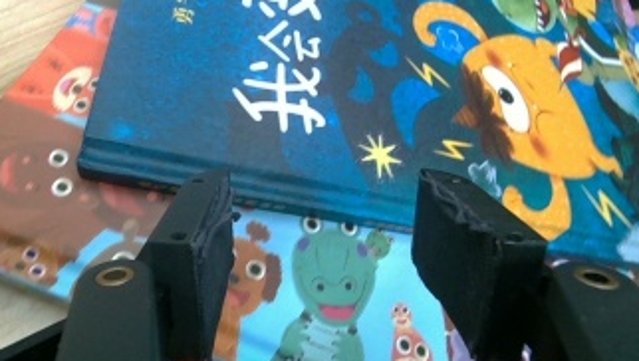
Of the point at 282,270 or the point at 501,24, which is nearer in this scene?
the point at 282,270

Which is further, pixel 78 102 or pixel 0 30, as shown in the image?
pixel 0 30

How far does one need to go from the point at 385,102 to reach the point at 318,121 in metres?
0.034

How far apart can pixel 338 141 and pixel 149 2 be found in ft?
0.285

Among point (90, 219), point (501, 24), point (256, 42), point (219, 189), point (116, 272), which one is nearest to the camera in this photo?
point (116, 272)

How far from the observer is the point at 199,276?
7.2 centimetres

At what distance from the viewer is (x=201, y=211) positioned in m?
0.081

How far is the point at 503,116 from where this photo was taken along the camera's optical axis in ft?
0.667

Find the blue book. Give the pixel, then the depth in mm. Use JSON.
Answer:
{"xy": [378, 78], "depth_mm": 183}

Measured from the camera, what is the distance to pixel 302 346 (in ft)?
0.429

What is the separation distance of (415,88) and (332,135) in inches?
2.01

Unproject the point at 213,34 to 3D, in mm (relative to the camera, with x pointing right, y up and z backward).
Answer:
(-40, 55, -161)

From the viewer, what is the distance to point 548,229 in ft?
0.599

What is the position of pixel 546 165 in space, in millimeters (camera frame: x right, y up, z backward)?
(100, 6, -199)

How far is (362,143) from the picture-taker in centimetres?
16.4

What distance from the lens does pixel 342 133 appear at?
6.42 inches

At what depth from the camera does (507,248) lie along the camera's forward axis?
73 millimetres

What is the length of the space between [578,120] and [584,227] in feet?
0.203
